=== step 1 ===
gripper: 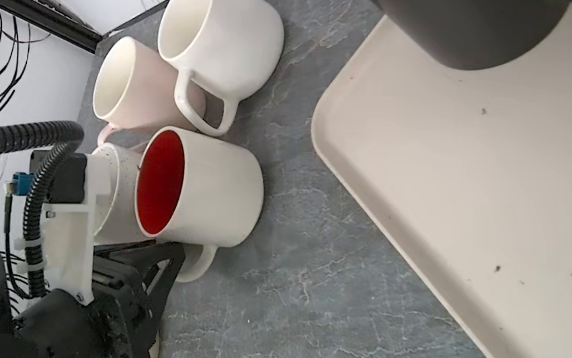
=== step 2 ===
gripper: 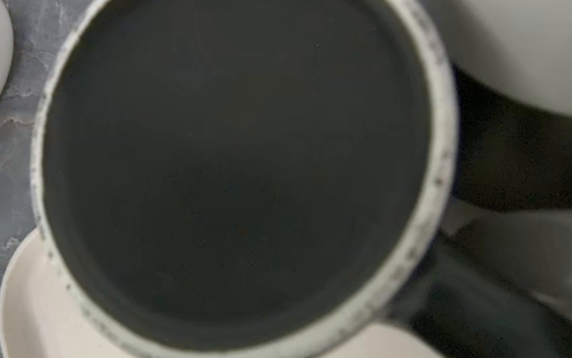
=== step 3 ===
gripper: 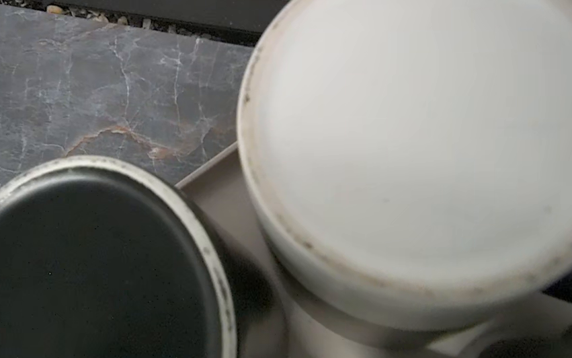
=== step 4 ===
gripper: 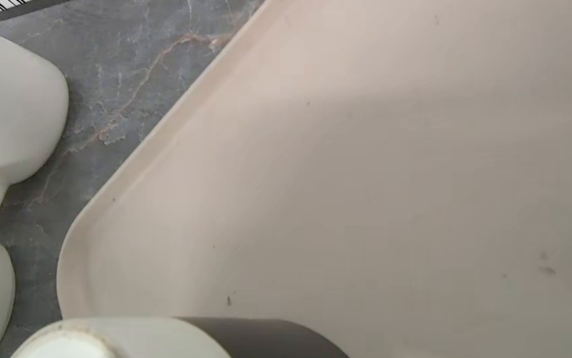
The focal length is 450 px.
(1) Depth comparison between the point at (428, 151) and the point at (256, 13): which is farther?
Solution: The point at (256, 13).
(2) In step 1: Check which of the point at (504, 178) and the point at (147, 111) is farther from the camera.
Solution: The point at (147, 111).
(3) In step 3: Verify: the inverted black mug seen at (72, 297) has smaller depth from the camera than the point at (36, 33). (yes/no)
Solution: Yes.
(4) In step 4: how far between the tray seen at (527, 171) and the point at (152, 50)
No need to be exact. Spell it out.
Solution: Twenty-one centimetres.
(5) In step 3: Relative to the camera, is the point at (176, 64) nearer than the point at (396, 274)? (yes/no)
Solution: No.
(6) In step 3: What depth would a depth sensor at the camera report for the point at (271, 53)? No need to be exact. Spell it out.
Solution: Ten centimetres.
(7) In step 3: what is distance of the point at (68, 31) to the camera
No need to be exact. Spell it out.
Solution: Twenty-four centimetres.
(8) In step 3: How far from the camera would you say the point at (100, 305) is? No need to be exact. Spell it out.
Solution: Nine centimetres.
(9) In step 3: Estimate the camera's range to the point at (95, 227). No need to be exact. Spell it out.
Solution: Ten centimetres.
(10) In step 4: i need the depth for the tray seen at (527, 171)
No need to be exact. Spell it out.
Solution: Seventeen centimetres.
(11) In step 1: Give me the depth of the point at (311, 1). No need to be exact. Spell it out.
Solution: Forty-one centimetres.
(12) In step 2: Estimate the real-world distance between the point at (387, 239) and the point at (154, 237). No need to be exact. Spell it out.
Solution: Four centimetres.
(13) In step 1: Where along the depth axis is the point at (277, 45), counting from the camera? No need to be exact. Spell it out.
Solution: Forty-one centimetres.
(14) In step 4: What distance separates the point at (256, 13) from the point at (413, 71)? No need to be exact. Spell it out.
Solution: Eight centimetres.
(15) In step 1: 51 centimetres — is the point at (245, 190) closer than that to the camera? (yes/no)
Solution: Yes.
